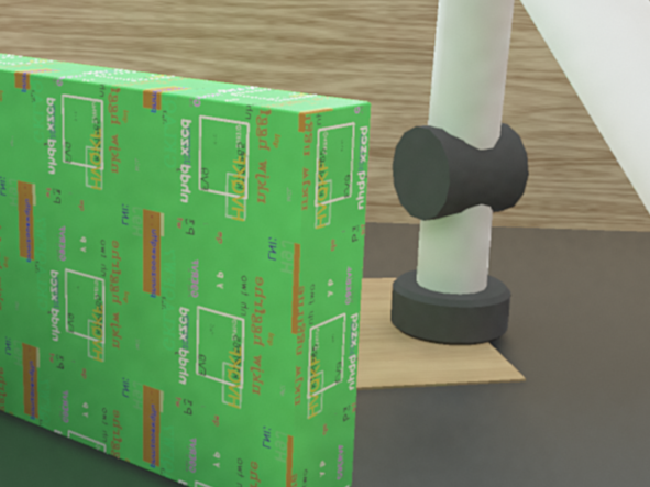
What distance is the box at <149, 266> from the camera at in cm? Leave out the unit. 54.9
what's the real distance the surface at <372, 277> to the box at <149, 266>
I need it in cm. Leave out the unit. 41.9
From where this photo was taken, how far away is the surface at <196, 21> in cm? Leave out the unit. 109.8
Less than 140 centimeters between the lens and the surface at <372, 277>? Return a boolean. True
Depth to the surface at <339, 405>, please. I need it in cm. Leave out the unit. 54.5
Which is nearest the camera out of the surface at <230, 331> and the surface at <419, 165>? surface at <230, 331>
